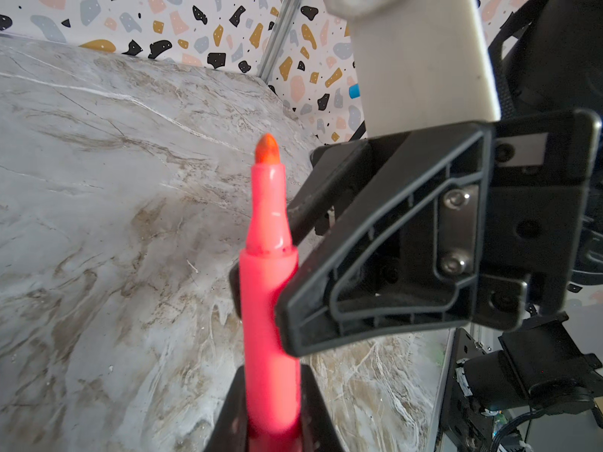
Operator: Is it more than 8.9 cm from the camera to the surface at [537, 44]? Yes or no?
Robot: Yes
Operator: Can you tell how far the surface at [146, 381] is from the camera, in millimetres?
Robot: 186
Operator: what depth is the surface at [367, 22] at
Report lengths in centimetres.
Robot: 10.0
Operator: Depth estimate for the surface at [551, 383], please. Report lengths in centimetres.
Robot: 30.1
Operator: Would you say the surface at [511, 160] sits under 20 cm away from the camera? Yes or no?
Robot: Yes
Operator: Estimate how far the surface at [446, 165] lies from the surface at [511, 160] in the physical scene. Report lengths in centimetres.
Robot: 2.8
